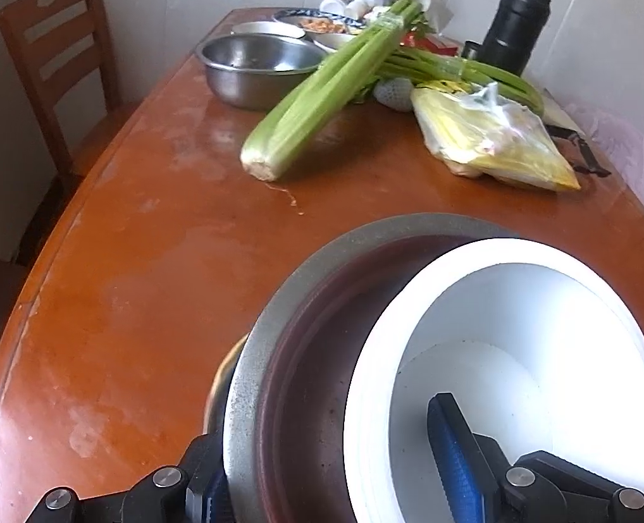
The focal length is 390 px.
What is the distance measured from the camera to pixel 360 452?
72 millimetres

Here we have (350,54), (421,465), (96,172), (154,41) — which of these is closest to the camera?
(421,465)

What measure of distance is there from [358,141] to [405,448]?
38.4 centimetres

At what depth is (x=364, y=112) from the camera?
0.498m

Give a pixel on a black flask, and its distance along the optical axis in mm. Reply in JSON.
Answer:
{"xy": [516, 26], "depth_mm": 590}

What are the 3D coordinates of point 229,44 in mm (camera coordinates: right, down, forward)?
(-130, -300, 468)

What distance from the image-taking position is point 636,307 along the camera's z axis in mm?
345

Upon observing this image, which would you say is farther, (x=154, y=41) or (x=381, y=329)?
(x=154, y=41)

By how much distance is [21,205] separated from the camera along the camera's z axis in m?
0.989

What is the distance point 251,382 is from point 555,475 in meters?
0.087

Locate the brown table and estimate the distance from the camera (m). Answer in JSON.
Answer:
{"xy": [155, 272], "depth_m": 0.273}

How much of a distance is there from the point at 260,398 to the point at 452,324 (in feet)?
0.218

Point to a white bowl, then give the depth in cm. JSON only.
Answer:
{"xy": [548, 323], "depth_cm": 11.8}

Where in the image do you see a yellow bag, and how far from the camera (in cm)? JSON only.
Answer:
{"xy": [491, 140], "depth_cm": 38.7}

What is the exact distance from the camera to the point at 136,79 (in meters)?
1.047

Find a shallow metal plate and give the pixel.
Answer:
(225,374)

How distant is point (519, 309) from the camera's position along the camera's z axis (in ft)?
0.388

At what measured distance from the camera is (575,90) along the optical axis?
43.35 inches

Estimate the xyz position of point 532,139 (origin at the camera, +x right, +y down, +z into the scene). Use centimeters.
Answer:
(26.9, -16.6, 44.0)

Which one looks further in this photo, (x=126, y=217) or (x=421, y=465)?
(x=126, y=217)

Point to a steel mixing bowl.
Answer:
(257, 64)

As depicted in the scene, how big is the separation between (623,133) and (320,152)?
4.305ft

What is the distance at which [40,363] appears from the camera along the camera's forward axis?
206 mm
